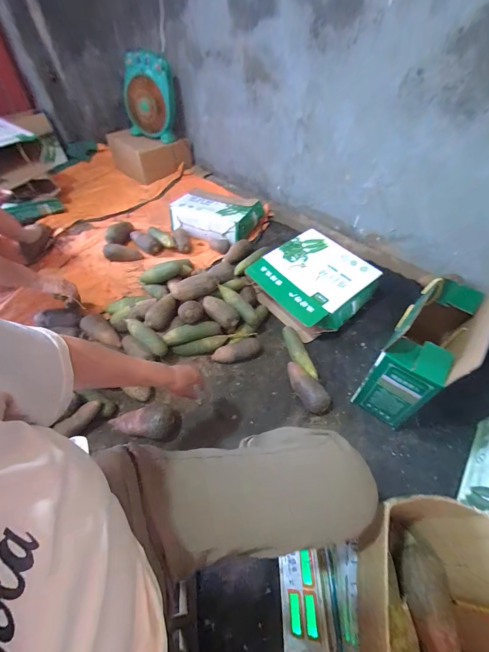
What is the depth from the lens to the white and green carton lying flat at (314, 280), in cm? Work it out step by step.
Edges: (281, 244), (354, 315)
Real size across the view: about 37.8 cm
Size in the image = sqrt((354 - 281)^2 + (315 - 244)^2) = 102 px
Focal length: about 280 px
Depth = focal length * real size / size in the image = 280 * 37.8 / 102 = 103.8 cm
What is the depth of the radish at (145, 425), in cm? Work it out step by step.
Edges: (109, 420), (178, 433)
Real size across the view: about 19.2 cm
Size in the image = sqrt((178 - 109)^2 + (433 - 420)^2) = 70 px
Depth = focal length * real size / size in the image = 280 * 19.2 / 70 = 76.8 cm
